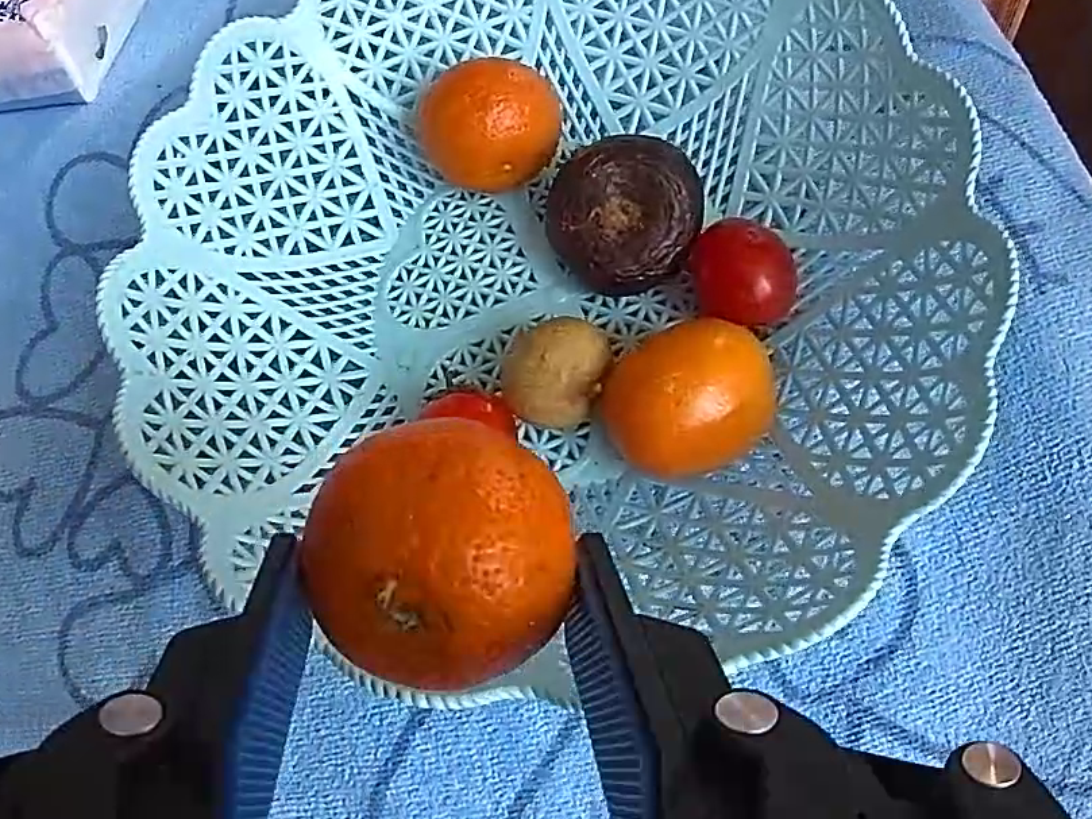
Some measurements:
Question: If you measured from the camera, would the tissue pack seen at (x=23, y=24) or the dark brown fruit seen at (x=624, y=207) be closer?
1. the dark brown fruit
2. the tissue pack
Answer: 1

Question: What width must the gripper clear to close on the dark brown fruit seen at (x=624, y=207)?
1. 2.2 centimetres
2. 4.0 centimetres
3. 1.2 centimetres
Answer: 2

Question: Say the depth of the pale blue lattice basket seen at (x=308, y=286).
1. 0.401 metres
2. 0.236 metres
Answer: 2

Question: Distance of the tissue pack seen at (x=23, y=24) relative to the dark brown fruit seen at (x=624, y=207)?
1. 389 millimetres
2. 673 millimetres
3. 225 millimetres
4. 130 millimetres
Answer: 3

